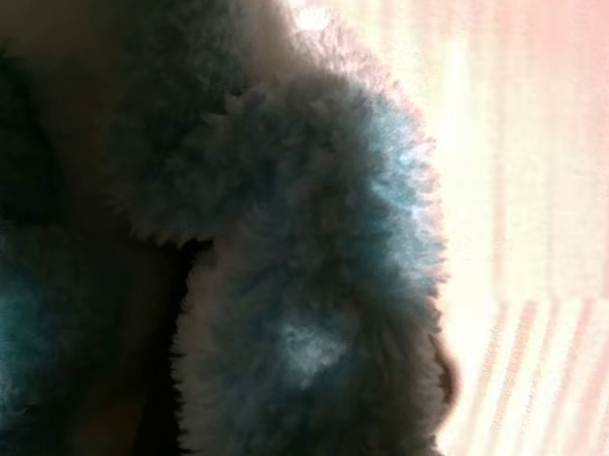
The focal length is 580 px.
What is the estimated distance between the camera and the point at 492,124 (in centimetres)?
15.2

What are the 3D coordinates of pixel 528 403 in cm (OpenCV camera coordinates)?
(6.4, 5.1, 17.8)

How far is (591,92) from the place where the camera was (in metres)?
0.161

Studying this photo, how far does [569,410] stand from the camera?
184 mm

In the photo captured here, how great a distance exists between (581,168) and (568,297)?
0.118 feet

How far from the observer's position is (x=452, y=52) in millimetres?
143

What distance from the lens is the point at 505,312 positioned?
0.167 metres

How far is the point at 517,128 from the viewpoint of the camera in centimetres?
15.5

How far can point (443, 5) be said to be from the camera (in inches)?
5.51

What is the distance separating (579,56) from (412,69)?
46mm

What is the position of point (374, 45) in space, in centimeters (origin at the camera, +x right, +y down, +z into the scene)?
(1.5, -4.1, 13.5)

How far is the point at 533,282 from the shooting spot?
0.551ft

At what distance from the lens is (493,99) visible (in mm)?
150

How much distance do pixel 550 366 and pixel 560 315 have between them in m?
0.015

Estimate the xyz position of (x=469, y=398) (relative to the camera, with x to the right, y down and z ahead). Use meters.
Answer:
(0.045, 0.048, 0.169)
